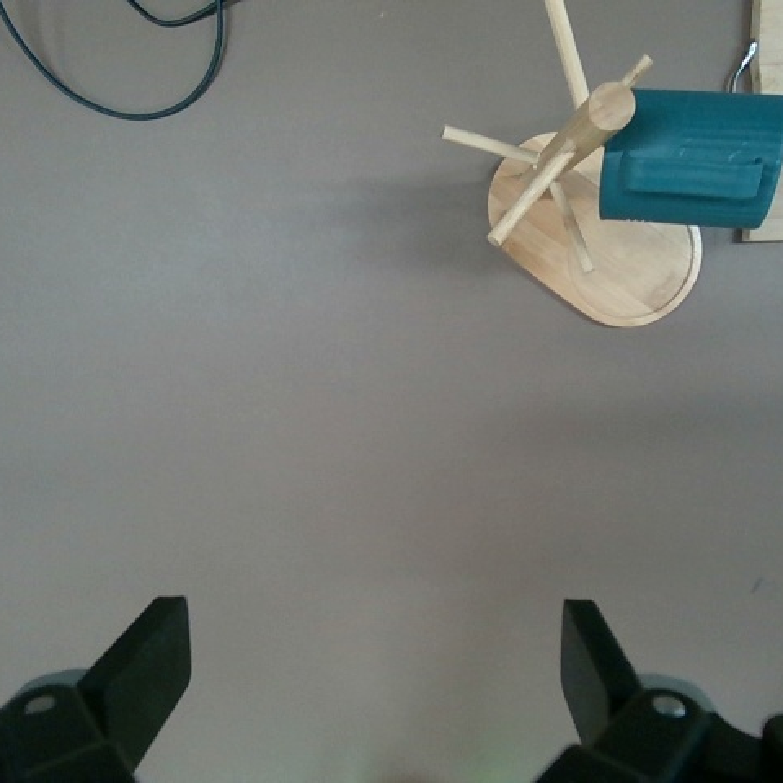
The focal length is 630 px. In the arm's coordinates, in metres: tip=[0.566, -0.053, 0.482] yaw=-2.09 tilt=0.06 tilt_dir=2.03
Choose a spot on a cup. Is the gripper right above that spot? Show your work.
Cup: at (697, 159)
Going straight down, the gripper lands at: (421, 392)
Error right in the image ≈ 0.166 m
Error up in the image ≈ 0.166 m
Image right, in the arm's axes = (cos(yaw), sin(yaw)) = (cos(-2.09), sin(-2.09)) = (-0.496, -0.868)
Image up, in the arm's axes = (-sin(yaw), cos(yaw)) = (0.868, -0.496)
Move = error right · image right + error up · image up = 0.166 · (-0.496, -0.868) + 0.166 · (0.868, -0.496) = (0.062, -0.226) m
Target = tip + move = (0.566, -0.053) + (0.062, -0.226) = (0.628, -0.279) m
Length of the move = √(0.062² + (-0.226)²) = 0.234 m
Lined up (within 0.02 m)? 0.234 ≥ 0.02, so no
